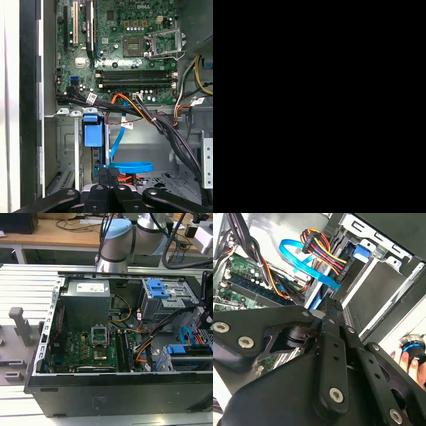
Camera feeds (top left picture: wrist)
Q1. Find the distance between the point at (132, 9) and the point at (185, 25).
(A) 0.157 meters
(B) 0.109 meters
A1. B

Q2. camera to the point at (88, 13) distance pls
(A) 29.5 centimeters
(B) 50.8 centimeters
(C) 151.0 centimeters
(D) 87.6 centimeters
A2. A

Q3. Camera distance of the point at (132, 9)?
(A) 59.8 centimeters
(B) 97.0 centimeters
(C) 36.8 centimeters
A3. C

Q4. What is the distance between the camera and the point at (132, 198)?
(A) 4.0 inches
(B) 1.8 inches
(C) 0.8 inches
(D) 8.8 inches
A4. A

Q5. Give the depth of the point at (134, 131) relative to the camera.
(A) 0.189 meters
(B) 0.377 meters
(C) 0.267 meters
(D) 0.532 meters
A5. B

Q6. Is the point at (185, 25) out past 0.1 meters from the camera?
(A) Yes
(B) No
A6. A

